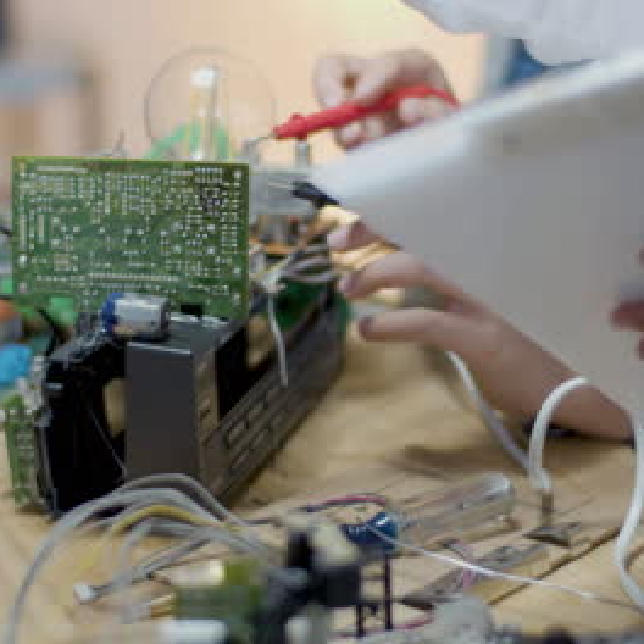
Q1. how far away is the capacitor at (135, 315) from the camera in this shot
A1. Its depth is about 81.6 centimeters.

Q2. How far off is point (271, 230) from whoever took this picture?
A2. Roughly 96.7 centimeters from the viewpoint.

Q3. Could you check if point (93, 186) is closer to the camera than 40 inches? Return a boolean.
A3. true

